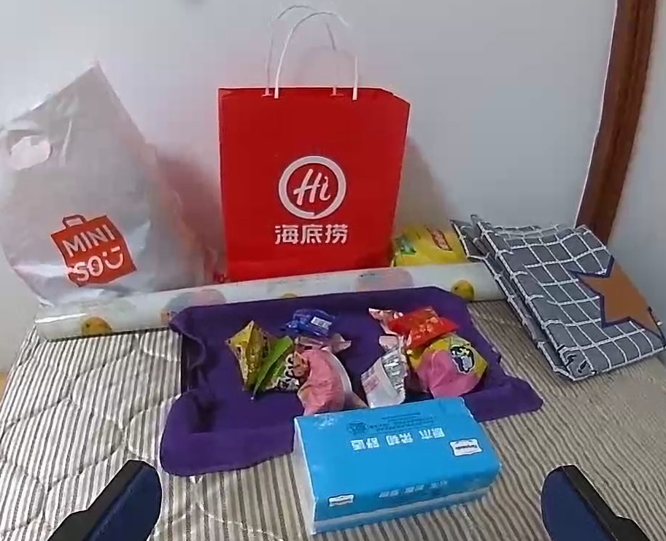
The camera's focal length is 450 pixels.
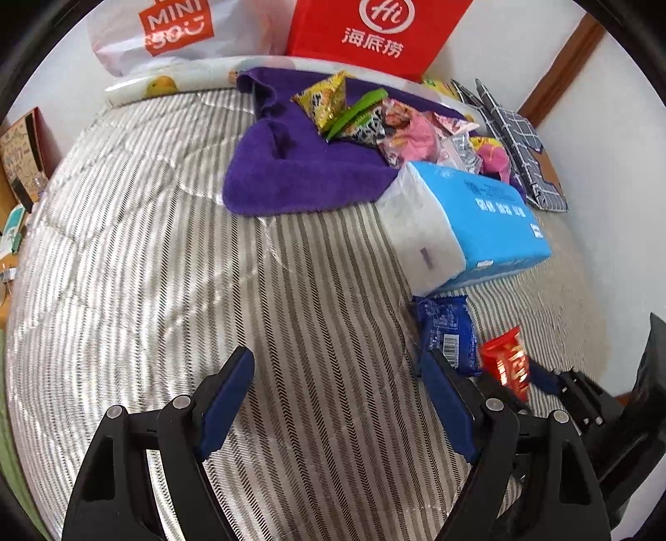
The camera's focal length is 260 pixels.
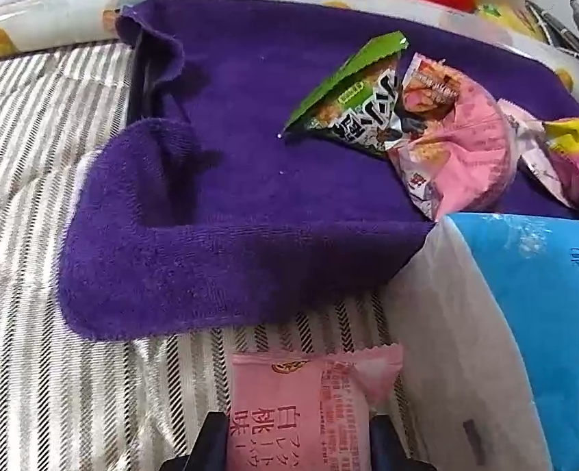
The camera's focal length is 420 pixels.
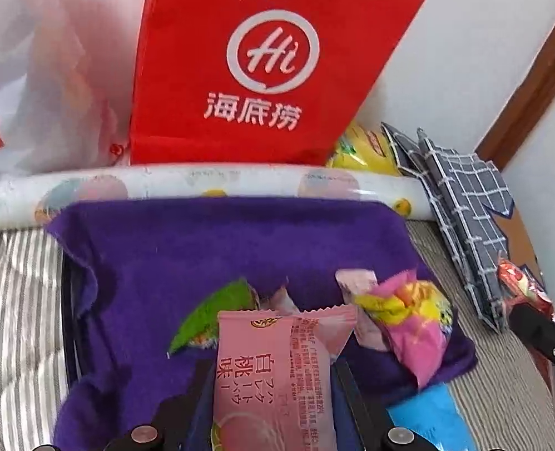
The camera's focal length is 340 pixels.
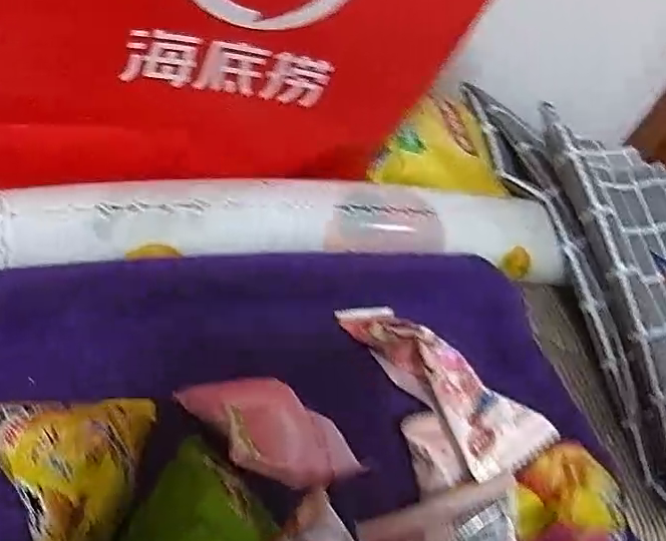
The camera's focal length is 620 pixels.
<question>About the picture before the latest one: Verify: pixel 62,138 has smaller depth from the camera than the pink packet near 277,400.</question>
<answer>no</answer>
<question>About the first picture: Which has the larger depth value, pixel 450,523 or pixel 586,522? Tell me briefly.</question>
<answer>Pixel 450,523 is farther.</answer>
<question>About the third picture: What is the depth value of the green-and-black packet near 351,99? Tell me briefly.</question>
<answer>The green-and-black packet near 351,99 sits about 18.8 centimeters away.</answer>
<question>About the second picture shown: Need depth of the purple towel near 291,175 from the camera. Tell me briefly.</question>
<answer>Somewhere near 15.3 centimeters.</answer>
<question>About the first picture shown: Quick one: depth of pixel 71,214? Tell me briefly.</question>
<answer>Looks like 45.7 centimeters.</answer>
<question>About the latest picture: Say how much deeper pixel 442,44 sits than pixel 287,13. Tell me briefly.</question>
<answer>About 4.3 centimeters further away.</answer>
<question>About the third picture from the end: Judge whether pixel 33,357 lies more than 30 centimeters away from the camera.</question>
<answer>no</answer>
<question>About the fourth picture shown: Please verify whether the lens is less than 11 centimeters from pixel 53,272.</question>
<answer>no</answer>
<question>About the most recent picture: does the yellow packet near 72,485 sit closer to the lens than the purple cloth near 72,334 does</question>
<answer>yes</answer>
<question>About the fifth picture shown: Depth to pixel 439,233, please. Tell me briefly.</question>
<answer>34.5 centimeters.</answer>
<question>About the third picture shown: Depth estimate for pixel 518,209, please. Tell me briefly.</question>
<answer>Depth: 21.5 centimeters.</answer>
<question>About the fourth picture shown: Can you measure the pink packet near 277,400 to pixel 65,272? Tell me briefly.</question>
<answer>They're about 18.3 centimeters apart.</answer>
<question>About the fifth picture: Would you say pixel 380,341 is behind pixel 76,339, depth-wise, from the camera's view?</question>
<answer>yes</answer>
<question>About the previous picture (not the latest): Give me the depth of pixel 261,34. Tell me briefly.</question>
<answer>It's about 26.5 centimeters away.</answer>
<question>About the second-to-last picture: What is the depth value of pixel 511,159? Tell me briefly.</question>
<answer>That's 62.2 centimeters.</answer>
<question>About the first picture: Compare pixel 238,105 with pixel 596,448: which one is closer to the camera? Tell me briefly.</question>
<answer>Pixel 596,448 is closest.</answer>
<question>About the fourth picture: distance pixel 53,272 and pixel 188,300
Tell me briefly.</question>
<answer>Looks like 11.7 centimeters.</answer>
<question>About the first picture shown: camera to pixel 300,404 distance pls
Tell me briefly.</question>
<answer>About 43.8 centimeters from the camera.</answer>
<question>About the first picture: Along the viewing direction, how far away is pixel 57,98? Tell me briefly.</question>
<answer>I'd estimate 36.6 centimeters.</answer>
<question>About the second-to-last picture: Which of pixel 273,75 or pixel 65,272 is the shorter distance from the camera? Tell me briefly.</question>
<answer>Looks like pixel 65,272.</answer>
